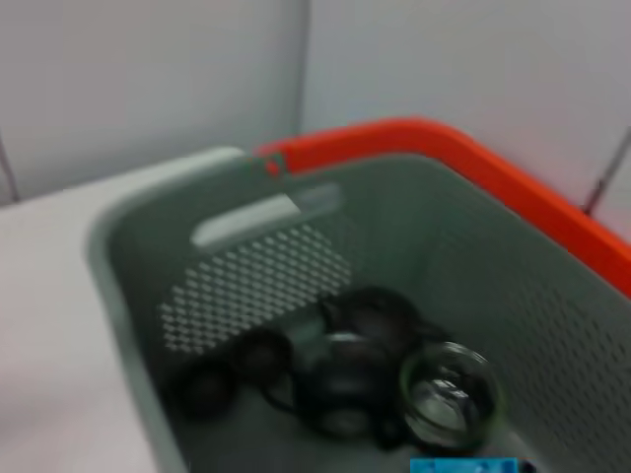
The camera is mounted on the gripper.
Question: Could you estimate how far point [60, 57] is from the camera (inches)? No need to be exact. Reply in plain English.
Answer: About 22 inches.

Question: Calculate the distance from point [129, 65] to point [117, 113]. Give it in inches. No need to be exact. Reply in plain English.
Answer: Approximately 2 inches.

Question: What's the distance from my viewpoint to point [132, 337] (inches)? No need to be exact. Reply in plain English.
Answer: It's roughly 11 inches from the lens.

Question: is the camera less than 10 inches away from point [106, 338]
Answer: nope

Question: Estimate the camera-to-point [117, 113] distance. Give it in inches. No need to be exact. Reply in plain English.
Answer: About 25 inches from the camera.

